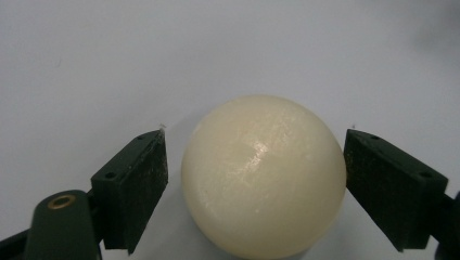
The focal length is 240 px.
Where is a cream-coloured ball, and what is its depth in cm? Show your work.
Position in the image: (264, 173)
Endpoints: (181, 177), (345, 177)
Apparent span = 345 − 181 = 164 px
Physical span ≈ 6.4 cm
Distance from the camera = focal length × physical span / apparent span = 240 × 6.4 / 164 = 9.4 cm
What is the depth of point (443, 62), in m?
0.15
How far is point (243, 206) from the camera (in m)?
0.08
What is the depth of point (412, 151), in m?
0.13
